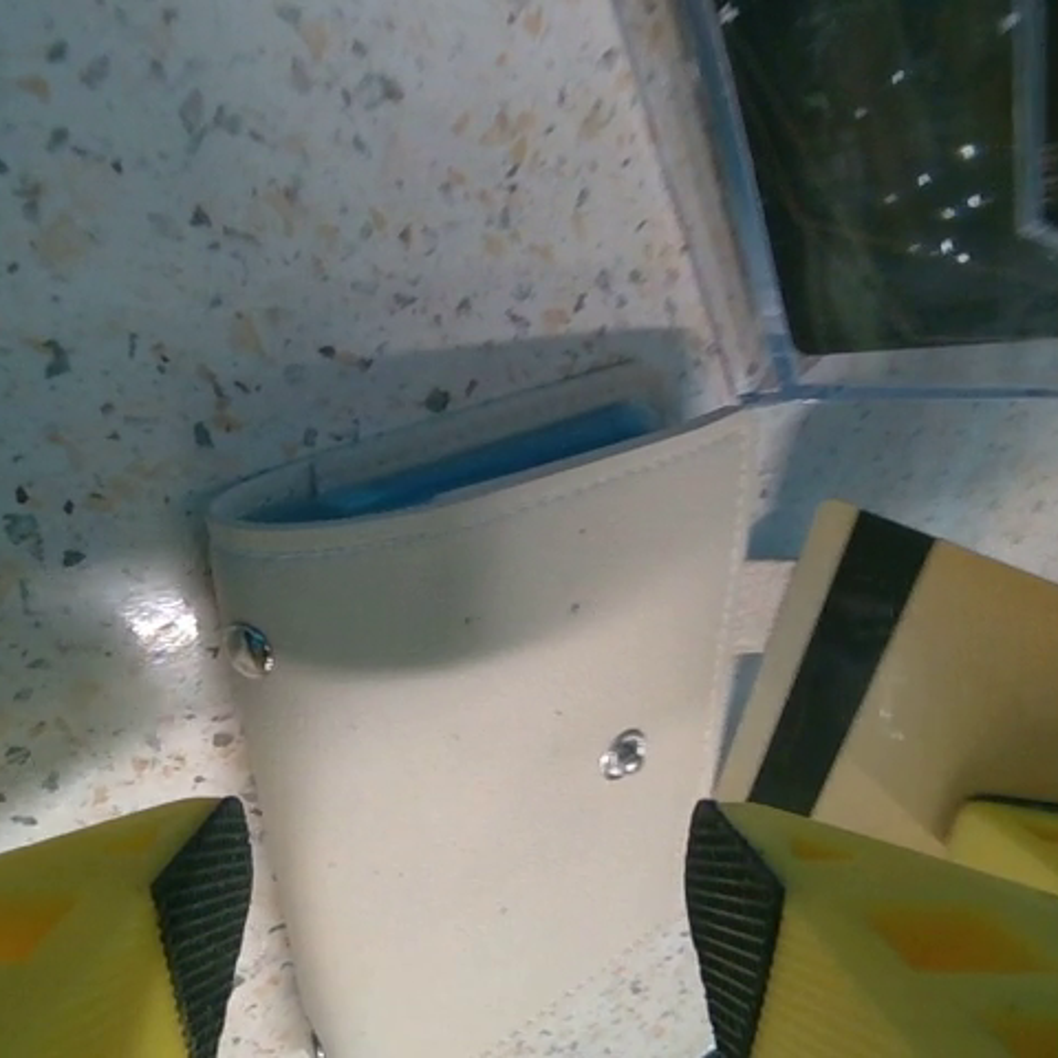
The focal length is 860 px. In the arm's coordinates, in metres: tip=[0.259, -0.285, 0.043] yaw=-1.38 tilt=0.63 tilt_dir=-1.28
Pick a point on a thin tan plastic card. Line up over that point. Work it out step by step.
Thin tan plastic card: pixel (1008, 662)
Where the gripper would land: (388, 761)
Offset right in the picture ≈ 0.096 m
Offset up in the picture ≈ -0.005 m, ignoring height (the point only appears above the landing spot because of the viewpoint)
Picture right, in the arm's axes = (cos(yaw), sin(yaw)) = (cos(-1.38), sin(-1.38)) = (0.190, -0.982)
Picture up, in the arm's axes = (-sin(yaw), cos(yaw)) = (0.982, 0.190)
Move = offset right × picture right + offset up × picture up = 0.096 × (0.190, -0.982) + (-0.005) × (0.982, 0.190) = (0.013, -0.095) m
New position = tip + move = (0.259, -0.285) + (0.013, -0.095) = (0.272, -0.380) m
Distance to move = √(0.013² + (-0.095)²) = 0.096 m
Lined up before moving (within 0.02 m)? 0.096 ≥ 0.02, so no
